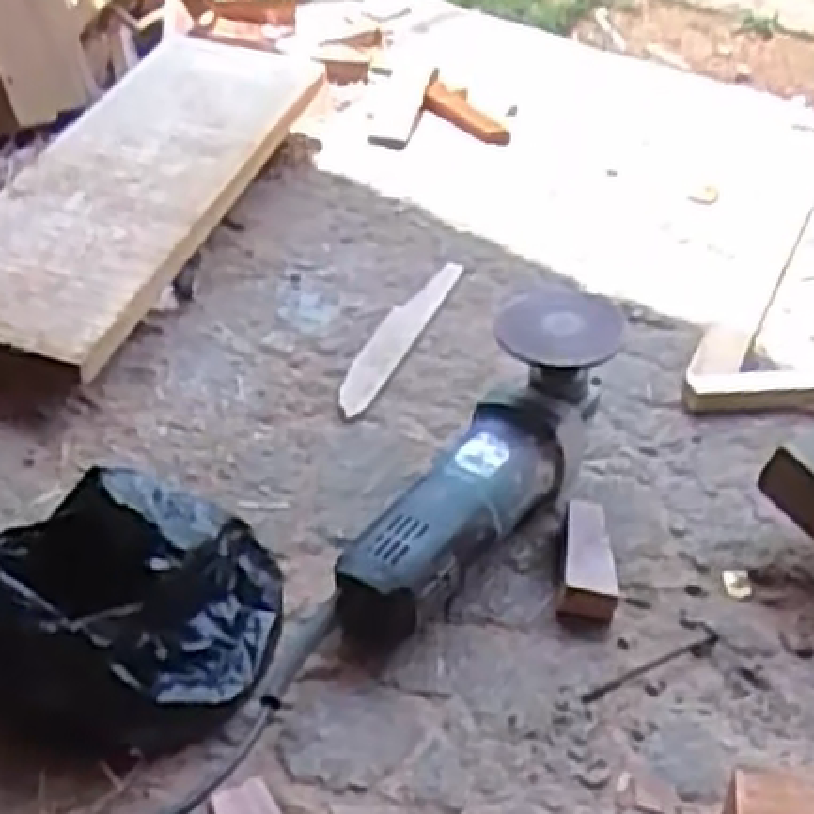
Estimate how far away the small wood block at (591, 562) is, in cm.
81.8
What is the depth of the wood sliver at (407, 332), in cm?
104.2
